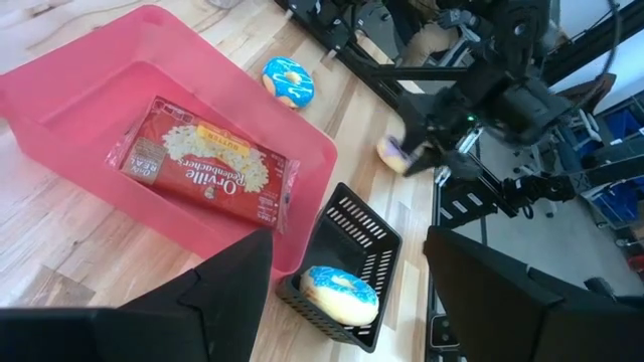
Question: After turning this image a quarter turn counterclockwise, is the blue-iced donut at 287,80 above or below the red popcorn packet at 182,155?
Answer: above

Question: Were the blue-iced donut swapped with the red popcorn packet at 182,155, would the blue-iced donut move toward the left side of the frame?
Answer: yes

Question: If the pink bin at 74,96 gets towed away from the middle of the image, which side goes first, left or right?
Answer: left

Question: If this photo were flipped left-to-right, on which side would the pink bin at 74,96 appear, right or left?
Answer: right

